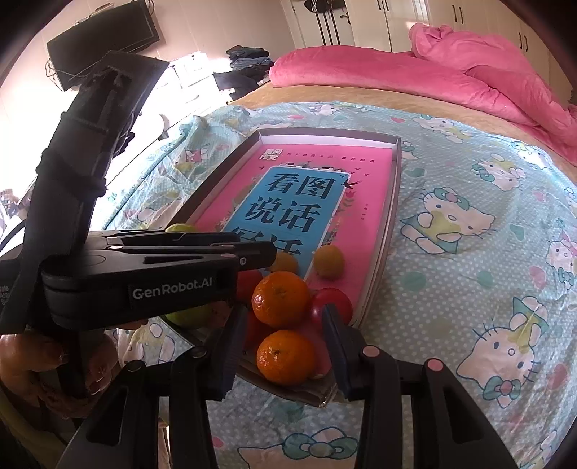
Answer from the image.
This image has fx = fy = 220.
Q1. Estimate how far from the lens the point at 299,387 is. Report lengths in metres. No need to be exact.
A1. 0.12 metres

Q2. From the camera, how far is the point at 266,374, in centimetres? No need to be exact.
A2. 12 centimetres

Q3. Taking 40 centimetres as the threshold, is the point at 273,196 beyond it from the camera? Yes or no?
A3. no

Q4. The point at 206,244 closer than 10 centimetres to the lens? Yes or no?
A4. no

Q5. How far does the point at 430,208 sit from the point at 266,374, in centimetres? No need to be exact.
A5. 23 centimetres

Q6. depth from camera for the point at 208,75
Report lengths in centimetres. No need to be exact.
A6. 107 centimetres

